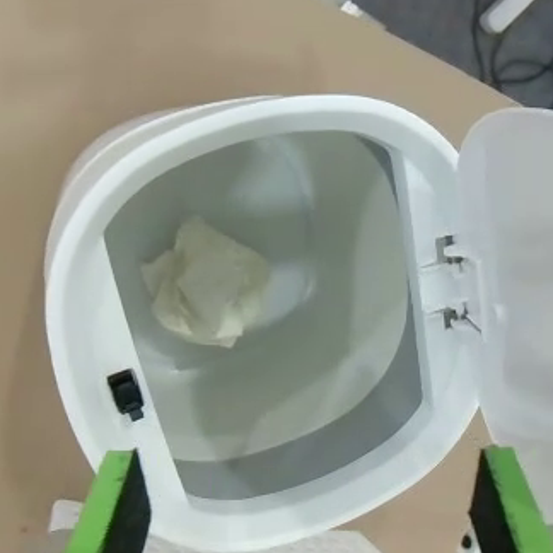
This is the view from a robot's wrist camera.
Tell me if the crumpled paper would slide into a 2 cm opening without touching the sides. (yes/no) no
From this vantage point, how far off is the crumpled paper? 26.9 cm
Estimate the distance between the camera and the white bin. 14.4 cm
